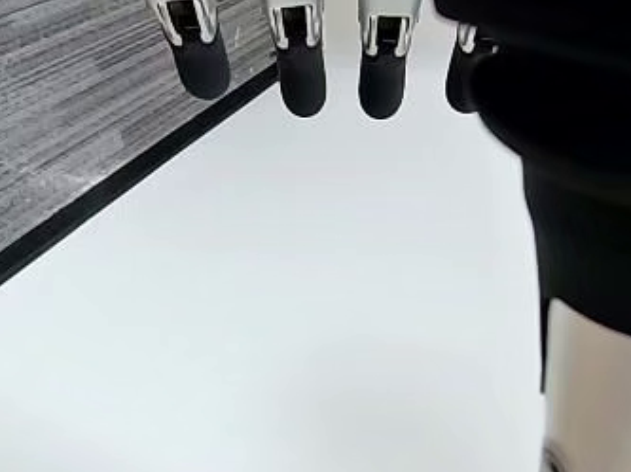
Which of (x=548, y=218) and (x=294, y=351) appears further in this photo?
(x=294, y=351)

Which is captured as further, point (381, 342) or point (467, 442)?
point (381, 342)

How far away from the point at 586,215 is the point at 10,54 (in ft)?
2.343

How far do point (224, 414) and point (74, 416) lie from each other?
12.8 cm

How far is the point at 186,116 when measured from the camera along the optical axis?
87.1 centimetres

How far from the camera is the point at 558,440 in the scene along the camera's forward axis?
0.264 feet

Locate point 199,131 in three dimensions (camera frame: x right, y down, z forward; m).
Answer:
(-0.158, -0.145, 0.831)

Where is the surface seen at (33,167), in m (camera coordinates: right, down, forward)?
(-0.317, -0.079, 0.702)

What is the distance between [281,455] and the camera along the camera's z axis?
1.587 feet

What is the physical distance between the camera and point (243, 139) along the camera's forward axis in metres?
0.810

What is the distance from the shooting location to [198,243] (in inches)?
26.47

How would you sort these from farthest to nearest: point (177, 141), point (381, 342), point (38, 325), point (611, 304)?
point (177, 141) → point (38, 325) → point (381, 342) → point (611, 304)

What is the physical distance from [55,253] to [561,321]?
68.9 cm

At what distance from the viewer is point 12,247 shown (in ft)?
2.286

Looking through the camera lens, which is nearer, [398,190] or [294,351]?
[294,351]

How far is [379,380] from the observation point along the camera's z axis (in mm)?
521

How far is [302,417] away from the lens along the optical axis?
19.88 inches

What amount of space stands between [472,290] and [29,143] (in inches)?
20.14

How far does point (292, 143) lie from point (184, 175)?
0.145 m

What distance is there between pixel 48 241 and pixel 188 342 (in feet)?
0.785

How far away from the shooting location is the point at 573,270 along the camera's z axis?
0.221 feet

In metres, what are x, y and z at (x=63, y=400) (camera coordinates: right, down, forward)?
(-0.216, 0.142, 0.546)

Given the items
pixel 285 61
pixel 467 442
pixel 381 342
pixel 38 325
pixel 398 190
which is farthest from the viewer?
pixel 398 190
